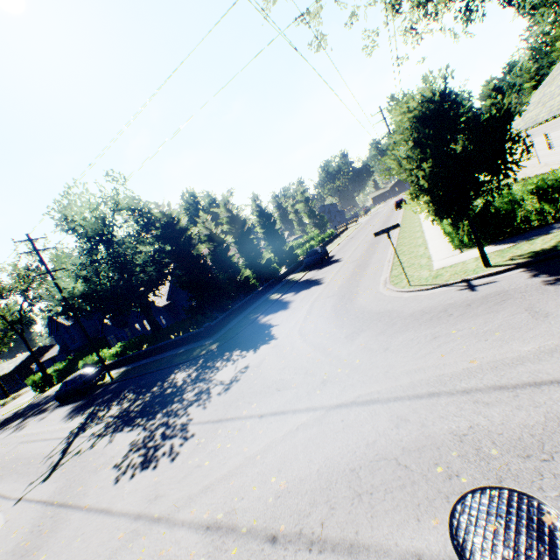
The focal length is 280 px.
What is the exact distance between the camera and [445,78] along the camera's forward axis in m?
8.41

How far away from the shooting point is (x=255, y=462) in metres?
5.74

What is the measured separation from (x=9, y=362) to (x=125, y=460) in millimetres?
79132

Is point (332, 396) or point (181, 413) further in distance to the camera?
point (181, 413)

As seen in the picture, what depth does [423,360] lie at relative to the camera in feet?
20.9

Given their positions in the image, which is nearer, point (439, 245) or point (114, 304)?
point (439, 245)

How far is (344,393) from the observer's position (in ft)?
21.6

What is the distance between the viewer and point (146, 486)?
264 inches

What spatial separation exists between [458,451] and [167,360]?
17.8 meters

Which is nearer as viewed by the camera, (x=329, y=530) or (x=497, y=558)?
(x=497, y=558)

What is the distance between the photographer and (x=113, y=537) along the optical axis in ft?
18.3

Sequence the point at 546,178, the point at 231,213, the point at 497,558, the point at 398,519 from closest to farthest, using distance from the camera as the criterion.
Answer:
the point at 497,558, the point at 398,519, the point at 546,178, the point at 231,213

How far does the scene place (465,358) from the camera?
582cm

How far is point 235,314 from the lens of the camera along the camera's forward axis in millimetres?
22344

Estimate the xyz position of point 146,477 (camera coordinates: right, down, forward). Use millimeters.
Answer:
(-3356, 4963, 7043)

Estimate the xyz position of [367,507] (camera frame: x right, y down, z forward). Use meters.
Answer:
(1.21, 3.15, 3.89)

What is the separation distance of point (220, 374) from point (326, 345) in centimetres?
483

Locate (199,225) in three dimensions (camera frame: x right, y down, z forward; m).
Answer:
(-7.09, -4.85, 24.81)

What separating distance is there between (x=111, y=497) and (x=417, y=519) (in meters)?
7.21

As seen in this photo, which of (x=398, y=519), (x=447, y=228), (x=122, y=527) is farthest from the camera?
(x=447, y=228)

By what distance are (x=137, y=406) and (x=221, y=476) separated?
881cm

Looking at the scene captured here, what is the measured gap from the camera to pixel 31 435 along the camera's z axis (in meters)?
16.7

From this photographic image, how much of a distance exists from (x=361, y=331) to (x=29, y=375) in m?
80.6
